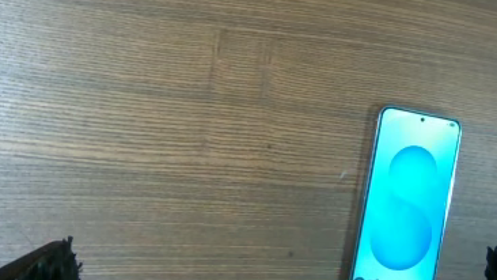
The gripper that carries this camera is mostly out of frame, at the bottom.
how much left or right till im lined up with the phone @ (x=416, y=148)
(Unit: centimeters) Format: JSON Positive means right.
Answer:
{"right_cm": 9.5}
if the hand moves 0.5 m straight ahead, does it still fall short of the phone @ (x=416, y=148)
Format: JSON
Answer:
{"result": false}
